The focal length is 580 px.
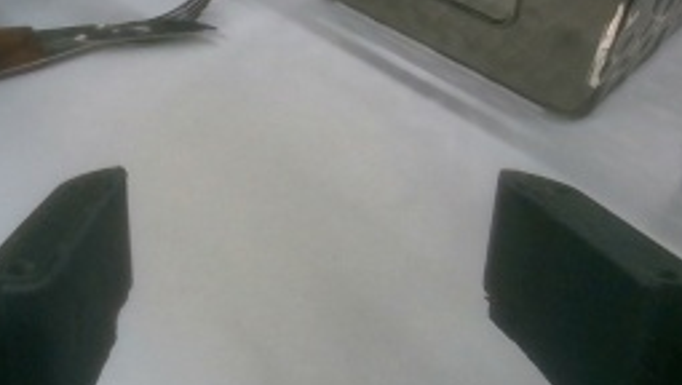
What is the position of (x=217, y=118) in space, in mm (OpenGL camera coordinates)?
(-56, 33, -259)

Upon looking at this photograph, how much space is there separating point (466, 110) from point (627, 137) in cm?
6.0

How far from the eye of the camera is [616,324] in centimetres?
7.7

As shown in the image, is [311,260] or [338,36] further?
[338,36]

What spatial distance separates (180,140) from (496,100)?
5.38 inches

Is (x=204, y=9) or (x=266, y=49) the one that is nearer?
(x=266, y=49)

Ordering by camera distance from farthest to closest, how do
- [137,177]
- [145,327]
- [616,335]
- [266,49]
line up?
[266,49], [137,177], [145,327], [616,335]

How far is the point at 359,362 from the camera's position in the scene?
189mm

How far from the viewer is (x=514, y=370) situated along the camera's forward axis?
18.7cm

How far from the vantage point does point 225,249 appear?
216 millimetres

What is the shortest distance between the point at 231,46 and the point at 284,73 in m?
0.037

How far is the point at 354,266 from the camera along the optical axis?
0.210 meters

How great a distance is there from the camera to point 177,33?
11.51 inches

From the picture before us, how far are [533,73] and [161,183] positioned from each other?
0.156 meters

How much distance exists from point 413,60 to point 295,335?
0.143 meters

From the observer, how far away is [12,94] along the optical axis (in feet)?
0.910

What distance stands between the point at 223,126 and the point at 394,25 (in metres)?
0.097

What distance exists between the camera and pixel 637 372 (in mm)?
75

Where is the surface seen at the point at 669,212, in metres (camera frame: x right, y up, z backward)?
(0.112, -0.006, -0.218)

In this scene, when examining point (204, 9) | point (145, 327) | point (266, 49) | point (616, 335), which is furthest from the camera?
point (204, 9)

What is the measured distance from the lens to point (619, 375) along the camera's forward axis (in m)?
0.077

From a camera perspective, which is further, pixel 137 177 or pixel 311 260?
pixel 137 177

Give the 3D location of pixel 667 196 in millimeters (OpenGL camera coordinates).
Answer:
(113, -1, -222)
